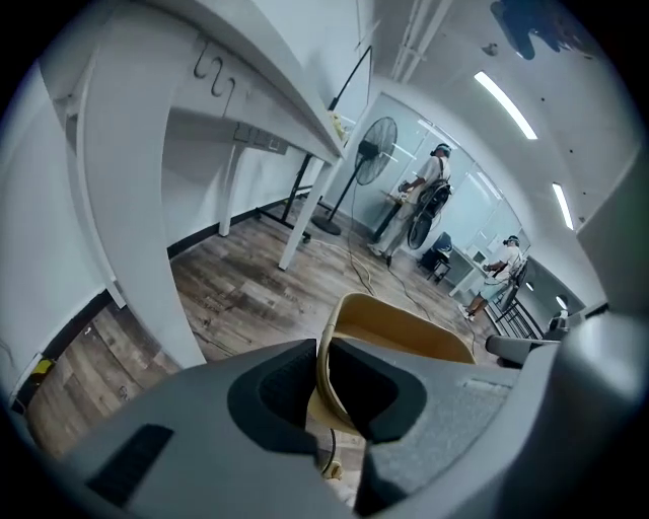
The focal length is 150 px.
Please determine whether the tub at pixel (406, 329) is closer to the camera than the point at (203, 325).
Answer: yes
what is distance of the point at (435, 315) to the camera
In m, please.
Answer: Looks like 1.529 meters.
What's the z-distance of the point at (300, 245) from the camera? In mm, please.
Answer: Estimated at 1356 millimeters.
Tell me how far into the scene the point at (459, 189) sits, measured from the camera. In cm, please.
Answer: Approximately 242.5 centimeters.
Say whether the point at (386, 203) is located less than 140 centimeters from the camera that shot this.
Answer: no
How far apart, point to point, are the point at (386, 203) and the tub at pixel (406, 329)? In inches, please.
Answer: Around 129.4 inches, point to point.
